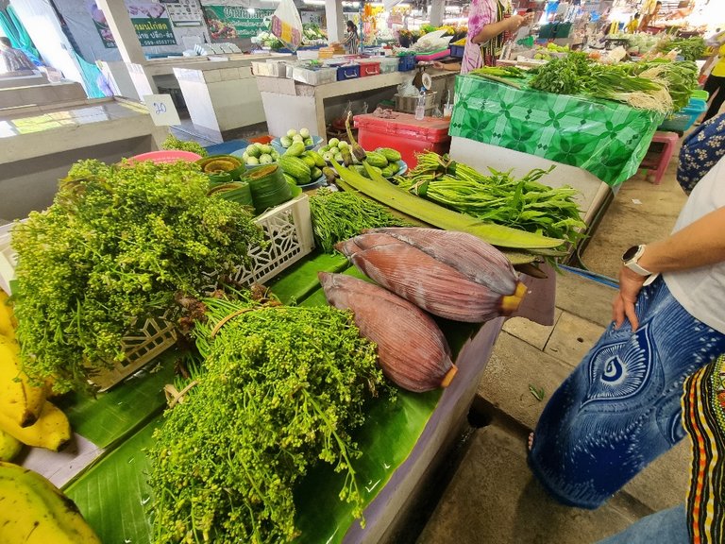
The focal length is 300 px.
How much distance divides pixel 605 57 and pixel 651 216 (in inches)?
113

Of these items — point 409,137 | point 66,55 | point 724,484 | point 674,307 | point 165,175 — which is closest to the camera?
point 724,484

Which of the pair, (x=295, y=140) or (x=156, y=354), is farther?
(x=295, y=140)

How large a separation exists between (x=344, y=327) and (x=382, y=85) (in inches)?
207

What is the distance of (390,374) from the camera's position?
947 mm

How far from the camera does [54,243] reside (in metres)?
0.75

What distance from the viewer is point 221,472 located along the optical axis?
0.63 m

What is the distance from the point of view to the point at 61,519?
0.63m

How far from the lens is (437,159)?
2006 millimetres

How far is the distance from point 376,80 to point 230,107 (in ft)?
9.97

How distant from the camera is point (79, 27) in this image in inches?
305

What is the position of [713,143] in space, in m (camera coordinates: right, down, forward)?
(2.01, -0.74, 1.72)

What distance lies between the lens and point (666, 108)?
2.60 meters

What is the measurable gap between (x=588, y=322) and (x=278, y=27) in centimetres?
608

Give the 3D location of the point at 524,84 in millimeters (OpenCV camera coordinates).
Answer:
(1573, -1821, 2918)

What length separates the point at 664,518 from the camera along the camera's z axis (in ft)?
2.97

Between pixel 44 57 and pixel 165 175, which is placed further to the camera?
pixel 44 57

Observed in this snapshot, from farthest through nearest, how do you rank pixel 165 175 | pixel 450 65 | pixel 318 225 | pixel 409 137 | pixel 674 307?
pixel 450 65
pixel 409 137
pixel 318 225
pixel 674 307
pixel 165 175

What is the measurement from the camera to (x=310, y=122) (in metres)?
4.34

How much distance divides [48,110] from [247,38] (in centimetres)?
1028

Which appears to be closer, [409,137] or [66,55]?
[409,137]

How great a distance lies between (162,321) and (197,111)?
656 centimetres

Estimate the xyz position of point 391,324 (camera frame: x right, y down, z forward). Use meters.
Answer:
(0.09, 0.17, 0.95)
